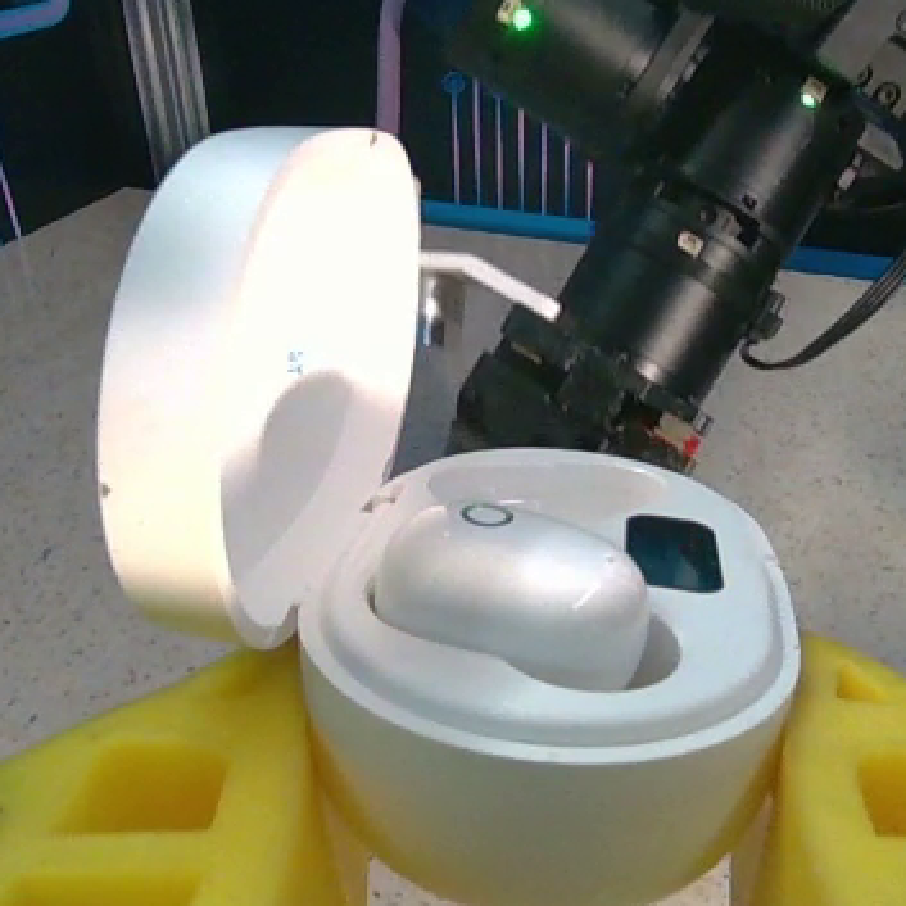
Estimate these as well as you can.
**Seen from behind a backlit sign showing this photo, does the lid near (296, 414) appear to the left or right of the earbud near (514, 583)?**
right

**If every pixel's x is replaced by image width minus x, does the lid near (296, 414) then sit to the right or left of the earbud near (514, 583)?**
right

